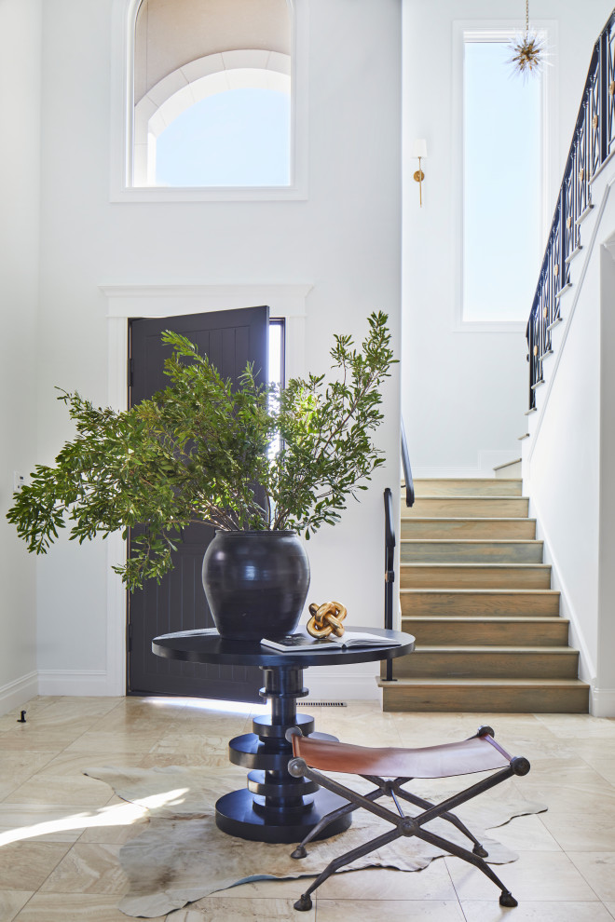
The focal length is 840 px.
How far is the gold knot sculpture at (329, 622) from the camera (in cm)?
271.3
